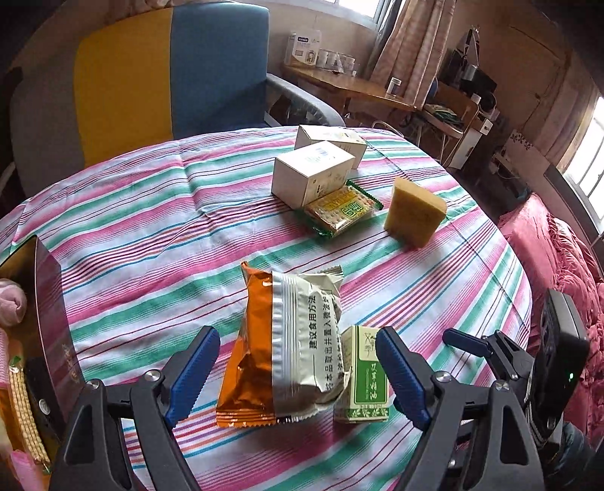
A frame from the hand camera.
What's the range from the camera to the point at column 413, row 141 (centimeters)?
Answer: ~139 cm
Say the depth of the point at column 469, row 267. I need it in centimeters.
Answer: ~28 cm
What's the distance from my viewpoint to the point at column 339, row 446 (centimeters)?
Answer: ~13 cm
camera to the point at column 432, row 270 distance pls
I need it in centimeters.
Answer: ~26 cm
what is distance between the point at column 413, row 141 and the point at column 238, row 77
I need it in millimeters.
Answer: ~1335 mm
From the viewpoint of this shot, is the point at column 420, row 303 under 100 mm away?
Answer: No
